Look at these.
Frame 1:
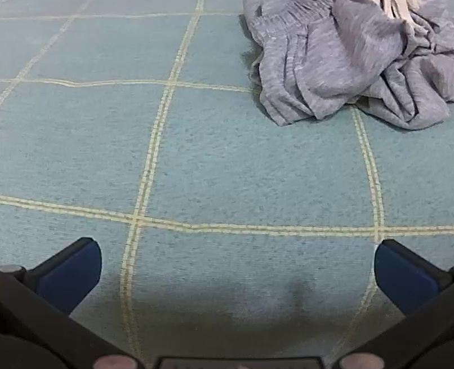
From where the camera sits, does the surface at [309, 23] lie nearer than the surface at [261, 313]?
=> no
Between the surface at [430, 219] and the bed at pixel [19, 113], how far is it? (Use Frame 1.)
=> 0.351 m
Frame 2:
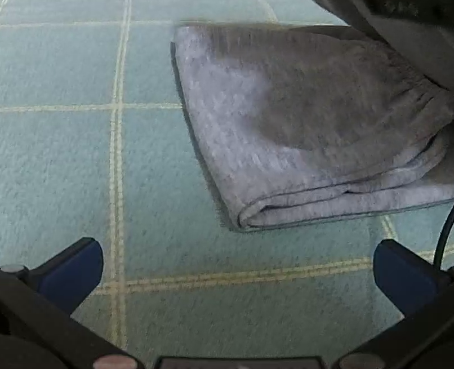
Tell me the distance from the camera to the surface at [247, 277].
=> 0.209 m
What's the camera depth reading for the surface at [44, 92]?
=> 0.297 m
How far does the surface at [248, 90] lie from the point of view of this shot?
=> 0.306 m
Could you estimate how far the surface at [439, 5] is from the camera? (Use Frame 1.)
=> 0.324 m
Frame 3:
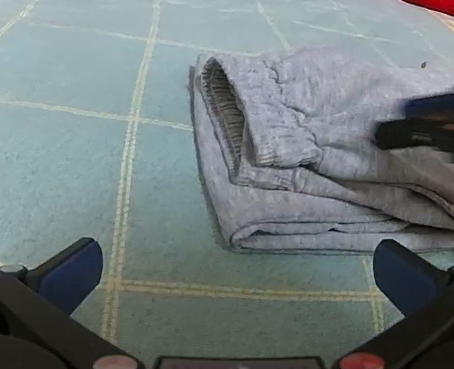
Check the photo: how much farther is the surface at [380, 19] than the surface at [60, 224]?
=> 0.463 m
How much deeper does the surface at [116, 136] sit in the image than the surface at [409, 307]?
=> 0.182 m
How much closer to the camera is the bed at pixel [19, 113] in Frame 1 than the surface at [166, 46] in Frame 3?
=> 0.077 m
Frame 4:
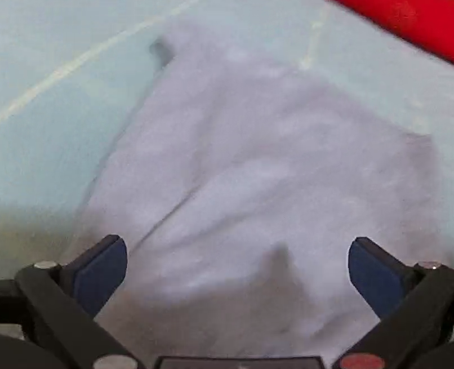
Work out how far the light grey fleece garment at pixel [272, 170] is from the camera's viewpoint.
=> 0.257 m
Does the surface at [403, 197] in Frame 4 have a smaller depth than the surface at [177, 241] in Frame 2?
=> no
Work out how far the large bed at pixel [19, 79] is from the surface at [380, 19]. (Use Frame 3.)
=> 0.635 m
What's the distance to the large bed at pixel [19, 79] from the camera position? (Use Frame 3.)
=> 0.319 m
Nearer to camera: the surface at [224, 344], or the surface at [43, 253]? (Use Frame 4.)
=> the surface at [224, 344]
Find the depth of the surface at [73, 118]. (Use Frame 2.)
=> 0.278 m
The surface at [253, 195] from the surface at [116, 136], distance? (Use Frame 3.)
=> 0.112 m
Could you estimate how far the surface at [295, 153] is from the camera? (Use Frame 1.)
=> 0.315 m
